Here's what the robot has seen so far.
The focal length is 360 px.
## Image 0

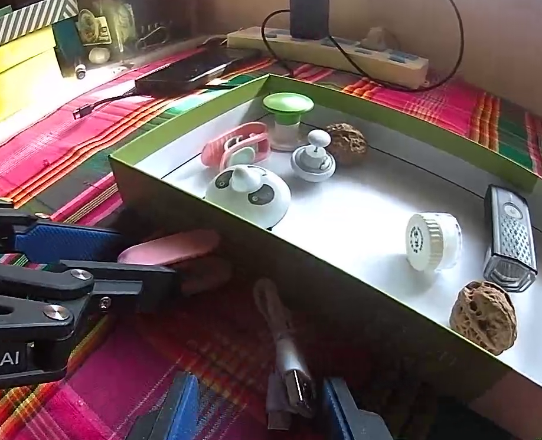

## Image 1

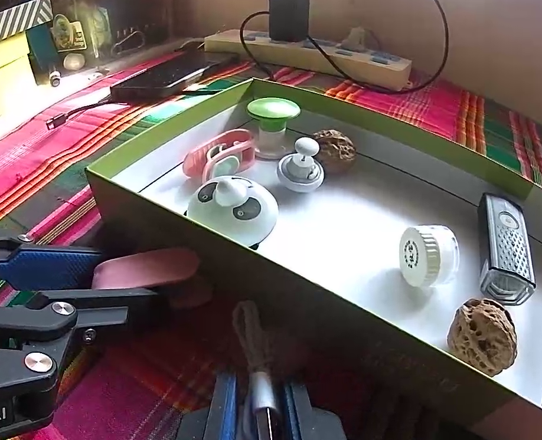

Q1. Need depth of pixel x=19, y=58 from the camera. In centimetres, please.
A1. 35.0 cm

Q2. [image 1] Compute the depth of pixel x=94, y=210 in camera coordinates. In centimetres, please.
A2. 19.6 cm

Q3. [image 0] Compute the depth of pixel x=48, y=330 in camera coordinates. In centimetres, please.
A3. 7.2 cm

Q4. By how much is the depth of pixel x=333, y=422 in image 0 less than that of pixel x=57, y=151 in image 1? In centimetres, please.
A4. 16.8 cm

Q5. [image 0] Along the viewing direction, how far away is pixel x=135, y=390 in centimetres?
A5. 12.0 cm

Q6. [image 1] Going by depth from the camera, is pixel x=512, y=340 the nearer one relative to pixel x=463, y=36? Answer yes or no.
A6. yes

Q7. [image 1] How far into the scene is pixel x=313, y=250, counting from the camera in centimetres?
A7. 17.1 cm

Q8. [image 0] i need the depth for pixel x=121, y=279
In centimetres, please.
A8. 12.0 cm

